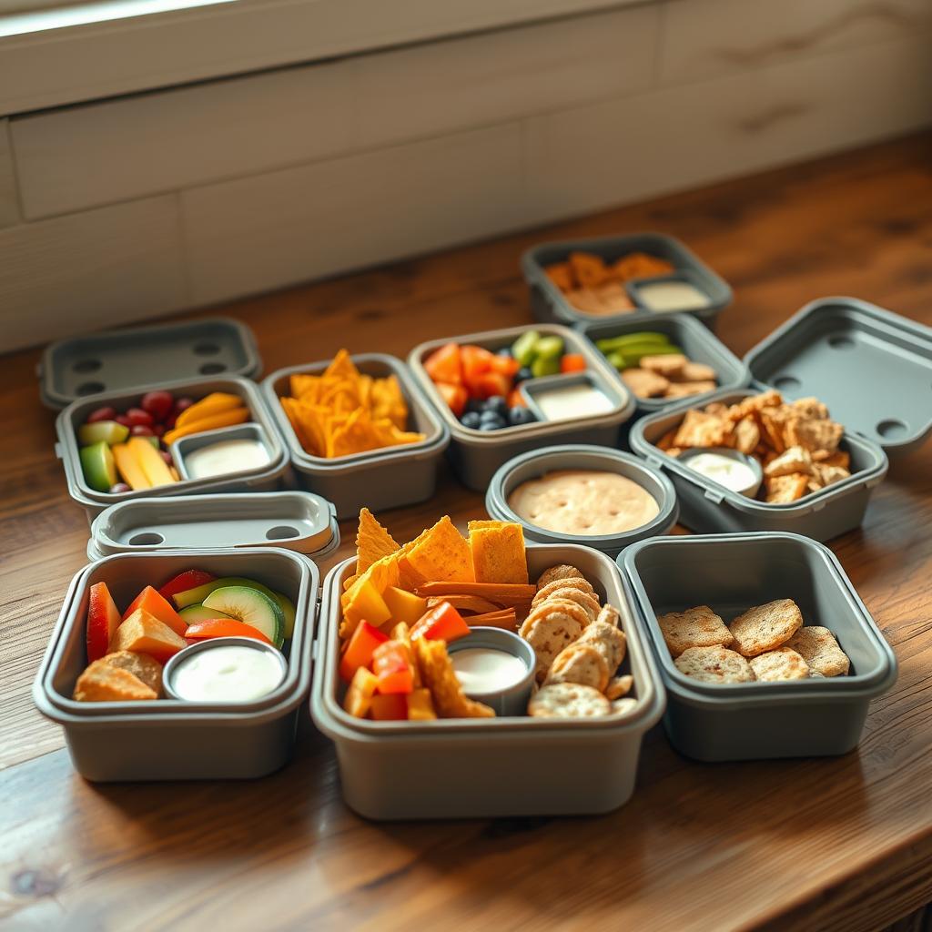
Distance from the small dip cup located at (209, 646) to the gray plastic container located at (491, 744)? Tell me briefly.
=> About 15 centimeters, straight-line.
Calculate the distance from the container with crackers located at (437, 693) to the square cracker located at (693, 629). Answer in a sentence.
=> I get 15 centimeters.
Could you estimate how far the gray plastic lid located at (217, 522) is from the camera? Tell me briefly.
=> Roughly 97 centimeters from the viewpoint.
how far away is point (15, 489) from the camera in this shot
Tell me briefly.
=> Depth: 104 centimeters.
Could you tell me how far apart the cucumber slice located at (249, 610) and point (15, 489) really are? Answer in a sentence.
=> It's about 22 centimeters.
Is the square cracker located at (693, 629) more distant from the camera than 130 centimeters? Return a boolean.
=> false
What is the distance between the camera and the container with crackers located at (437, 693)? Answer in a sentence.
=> The container with crackers located at (437, 693) sits about 81 centimeters away.
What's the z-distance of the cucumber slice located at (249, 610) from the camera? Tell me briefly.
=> 89 centimeters.
